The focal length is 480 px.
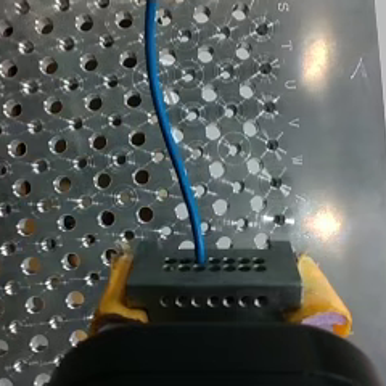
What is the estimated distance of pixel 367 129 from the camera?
25.8cm

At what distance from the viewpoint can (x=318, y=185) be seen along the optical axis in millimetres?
256

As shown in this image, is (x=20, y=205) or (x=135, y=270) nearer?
(x=135, y=270)

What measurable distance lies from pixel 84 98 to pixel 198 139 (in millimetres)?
62

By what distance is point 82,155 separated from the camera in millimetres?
250

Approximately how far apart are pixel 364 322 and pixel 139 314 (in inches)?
7.26

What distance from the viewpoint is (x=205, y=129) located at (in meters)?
0.25

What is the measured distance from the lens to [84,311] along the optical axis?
0.821 ft

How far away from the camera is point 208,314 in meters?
0.11

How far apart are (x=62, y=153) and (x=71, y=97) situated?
1.14 inches

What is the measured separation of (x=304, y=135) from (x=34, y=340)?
0.576ft

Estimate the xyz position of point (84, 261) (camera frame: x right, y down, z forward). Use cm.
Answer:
(-5.6, 3.5, 25.0)

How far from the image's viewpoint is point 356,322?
25.7cm

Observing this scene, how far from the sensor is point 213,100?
0.25 m

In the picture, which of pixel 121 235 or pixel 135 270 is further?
pixel 121 235

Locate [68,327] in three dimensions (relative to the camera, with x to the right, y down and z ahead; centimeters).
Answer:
(-6.4, 6.9, 25.0)
